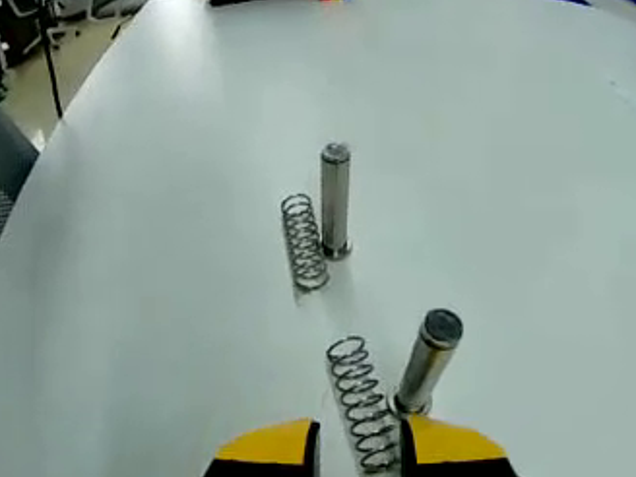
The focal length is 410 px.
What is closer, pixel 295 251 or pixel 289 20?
pixel 295 251

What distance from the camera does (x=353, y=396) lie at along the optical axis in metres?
0.144

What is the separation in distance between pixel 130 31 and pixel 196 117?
317mm

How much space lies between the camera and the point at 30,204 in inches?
8.88

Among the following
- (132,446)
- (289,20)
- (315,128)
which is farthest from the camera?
(289,20)

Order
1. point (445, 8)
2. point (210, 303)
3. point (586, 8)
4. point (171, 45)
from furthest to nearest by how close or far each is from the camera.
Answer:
point (586, 8)
point (445, 8)
point (171, 45)
point (210, 303)

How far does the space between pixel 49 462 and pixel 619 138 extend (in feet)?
1.447

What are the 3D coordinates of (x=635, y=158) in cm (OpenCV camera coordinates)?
(25.9, -6.6, 25.9)

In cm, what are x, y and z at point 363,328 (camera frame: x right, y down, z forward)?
(1.8, 3.7, 16.6)

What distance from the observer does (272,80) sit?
1.081 feet

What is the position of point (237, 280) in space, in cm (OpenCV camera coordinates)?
(-3.7, 1.9, 18.4)

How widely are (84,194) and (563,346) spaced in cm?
27.8

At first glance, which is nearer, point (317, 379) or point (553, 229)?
point (317, 379)

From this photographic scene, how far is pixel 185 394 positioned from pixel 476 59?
0.402 metres

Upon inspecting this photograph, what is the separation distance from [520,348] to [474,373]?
1.01 inches

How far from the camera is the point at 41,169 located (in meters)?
0.253

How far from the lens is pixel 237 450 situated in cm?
9.2

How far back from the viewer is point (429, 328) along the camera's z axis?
10.1 centimetres

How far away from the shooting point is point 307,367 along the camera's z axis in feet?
0.506

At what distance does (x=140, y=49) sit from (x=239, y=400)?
43.0 cm

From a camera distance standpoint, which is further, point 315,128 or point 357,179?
point 315,128

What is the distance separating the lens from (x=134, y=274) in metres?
0.187

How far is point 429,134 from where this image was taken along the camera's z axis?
0.267 metres
